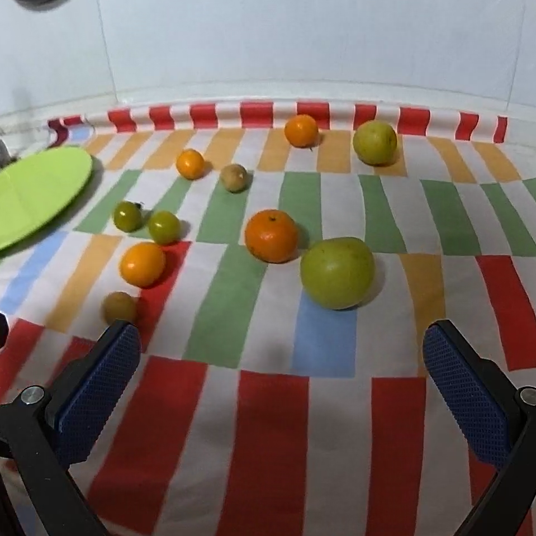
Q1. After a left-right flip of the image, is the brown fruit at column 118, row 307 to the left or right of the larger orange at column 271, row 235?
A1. Right

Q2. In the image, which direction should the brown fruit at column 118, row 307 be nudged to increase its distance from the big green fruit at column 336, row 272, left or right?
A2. Left

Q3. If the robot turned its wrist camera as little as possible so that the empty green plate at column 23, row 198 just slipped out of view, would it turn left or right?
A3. Right

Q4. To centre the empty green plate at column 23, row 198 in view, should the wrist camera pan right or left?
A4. Left

